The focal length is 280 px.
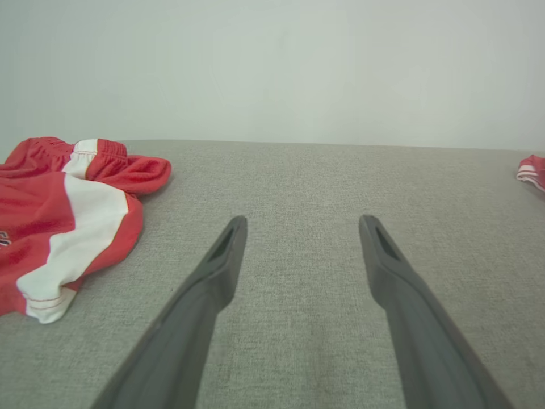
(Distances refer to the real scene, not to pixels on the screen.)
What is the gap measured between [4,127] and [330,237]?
73.1 cm

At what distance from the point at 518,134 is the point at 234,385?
0.740 metres

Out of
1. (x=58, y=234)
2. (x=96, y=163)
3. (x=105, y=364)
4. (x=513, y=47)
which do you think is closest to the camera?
(x=105, y=364)

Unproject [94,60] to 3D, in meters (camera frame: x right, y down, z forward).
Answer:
(-0.322, -0.261, 0.527)

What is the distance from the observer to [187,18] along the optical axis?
48.6 centimetres

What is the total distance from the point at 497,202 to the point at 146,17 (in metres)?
0.593

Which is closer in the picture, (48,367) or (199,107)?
(48,367)

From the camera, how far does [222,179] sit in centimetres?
31.2

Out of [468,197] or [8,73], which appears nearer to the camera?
[468,197]

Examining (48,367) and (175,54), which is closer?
(48,367)

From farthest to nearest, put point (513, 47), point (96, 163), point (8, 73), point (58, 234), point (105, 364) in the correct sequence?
point (8, 73) > point (513, 47) > point (96, 163) > point (58, 234) > point (105, 364)

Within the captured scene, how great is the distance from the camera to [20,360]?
6.39 inches

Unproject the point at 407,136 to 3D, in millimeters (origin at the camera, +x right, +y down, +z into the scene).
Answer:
(290, -147, 568)

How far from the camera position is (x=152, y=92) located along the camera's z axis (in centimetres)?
55.2

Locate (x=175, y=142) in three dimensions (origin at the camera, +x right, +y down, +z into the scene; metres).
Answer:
(-0.147, -0.094, 0.437)

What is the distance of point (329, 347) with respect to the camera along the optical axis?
0.157 m

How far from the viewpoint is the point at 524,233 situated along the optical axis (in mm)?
223

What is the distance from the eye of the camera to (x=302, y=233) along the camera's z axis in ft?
0.761

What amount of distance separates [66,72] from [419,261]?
66.7 cm

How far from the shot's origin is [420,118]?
1.798 ft

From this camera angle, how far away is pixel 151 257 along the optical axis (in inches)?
8.58

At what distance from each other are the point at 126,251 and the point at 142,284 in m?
0.035

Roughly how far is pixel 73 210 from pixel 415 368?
0.812ft
